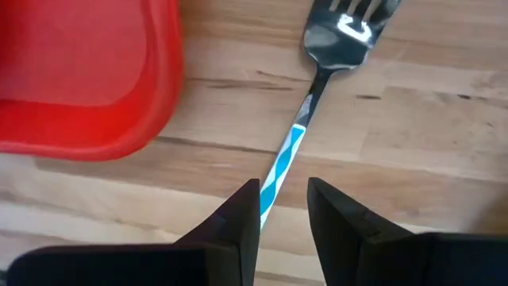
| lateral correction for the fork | Right: 0.02 metres. |
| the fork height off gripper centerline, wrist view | Up: 0.06 metres. |
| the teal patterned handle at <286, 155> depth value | 0.14 metres. |
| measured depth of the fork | 0.10 metres. |
